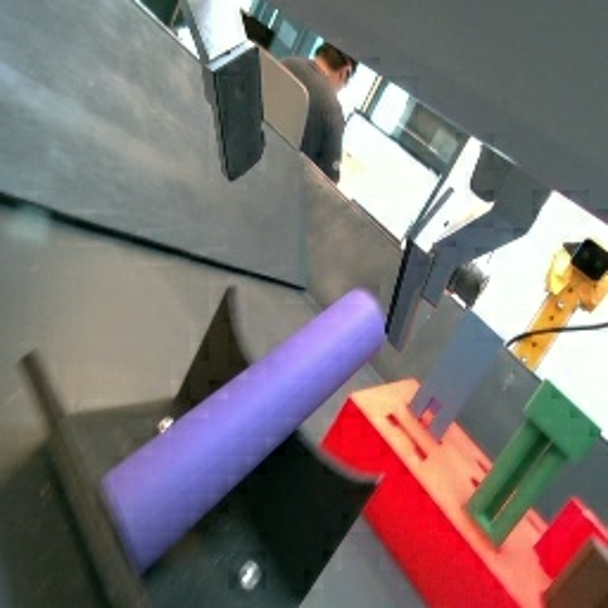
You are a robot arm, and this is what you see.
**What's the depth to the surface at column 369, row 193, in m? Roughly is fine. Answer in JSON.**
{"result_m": 2.53}

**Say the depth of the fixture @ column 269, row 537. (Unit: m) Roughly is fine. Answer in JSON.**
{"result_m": 0.20}

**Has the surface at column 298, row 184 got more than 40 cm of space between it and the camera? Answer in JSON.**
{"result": true}

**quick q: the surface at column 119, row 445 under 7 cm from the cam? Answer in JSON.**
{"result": false}

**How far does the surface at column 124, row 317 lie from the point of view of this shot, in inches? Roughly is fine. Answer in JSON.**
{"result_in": 11}

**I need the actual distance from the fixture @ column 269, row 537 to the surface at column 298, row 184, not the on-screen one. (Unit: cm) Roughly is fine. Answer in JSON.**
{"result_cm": 56}

